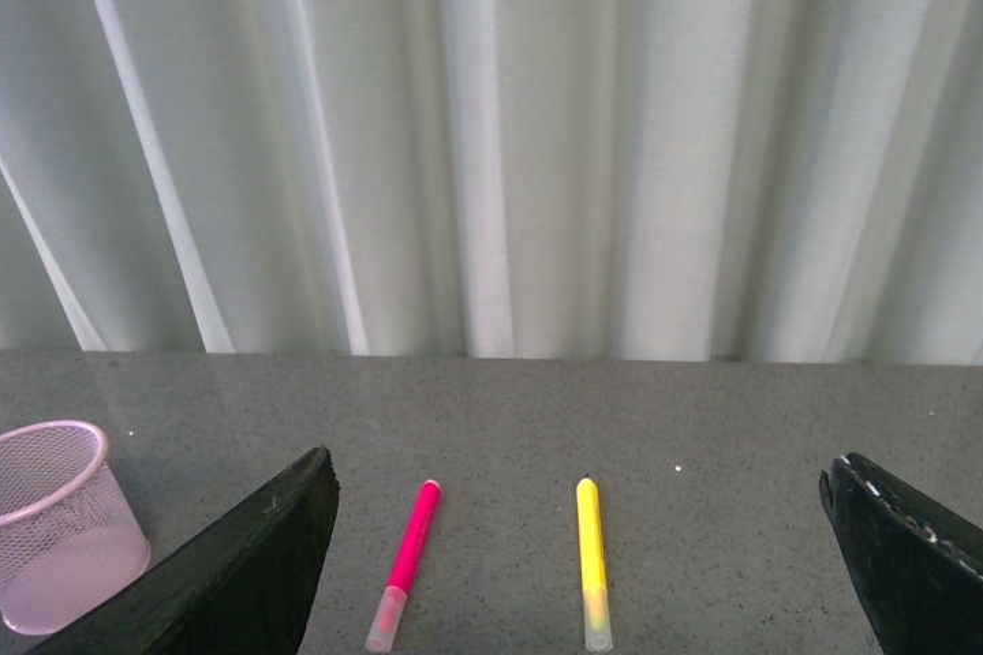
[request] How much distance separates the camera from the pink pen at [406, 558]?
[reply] 0.403 m
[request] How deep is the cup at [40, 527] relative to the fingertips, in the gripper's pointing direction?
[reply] 0.161 m
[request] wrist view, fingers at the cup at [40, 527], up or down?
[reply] down
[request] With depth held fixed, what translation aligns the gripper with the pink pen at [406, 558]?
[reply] left 0.089 m; down 0.265 m
